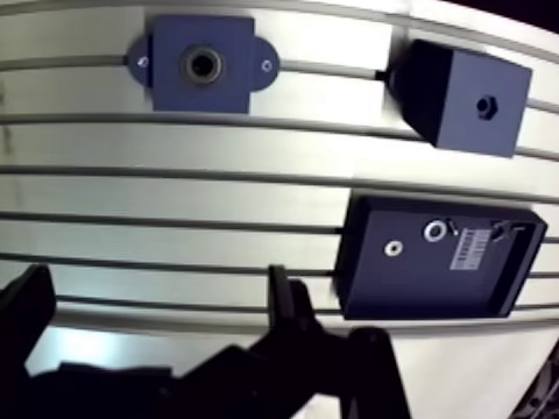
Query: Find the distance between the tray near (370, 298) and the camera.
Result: 45.6 cm
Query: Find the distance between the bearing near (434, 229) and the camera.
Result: 42.5 cm
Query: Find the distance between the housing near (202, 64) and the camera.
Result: 32.0 cm
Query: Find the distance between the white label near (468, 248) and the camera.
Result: 44.0 cm
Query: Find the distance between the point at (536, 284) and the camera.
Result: 48.7 cm
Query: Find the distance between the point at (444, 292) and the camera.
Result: 46.4 cm
